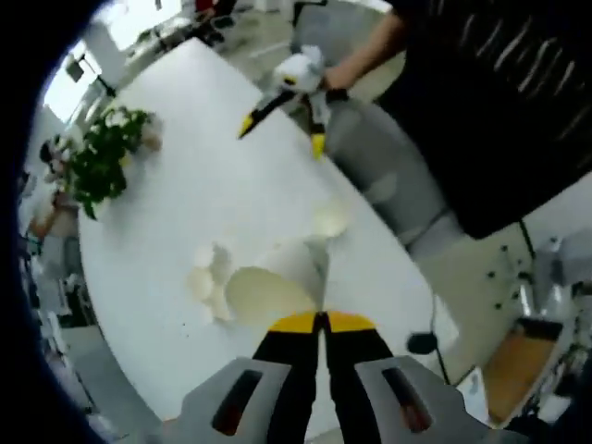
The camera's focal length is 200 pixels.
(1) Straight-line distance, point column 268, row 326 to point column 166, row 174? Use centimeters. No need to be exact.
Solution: 62
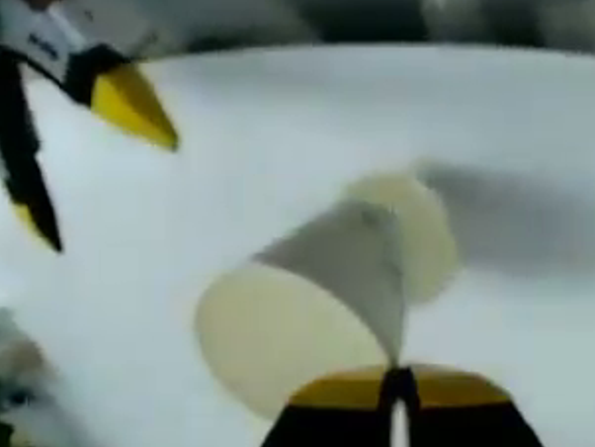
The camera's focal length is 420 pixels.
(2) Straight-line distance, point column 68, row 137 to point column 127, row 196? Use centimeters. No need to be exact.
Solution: 14
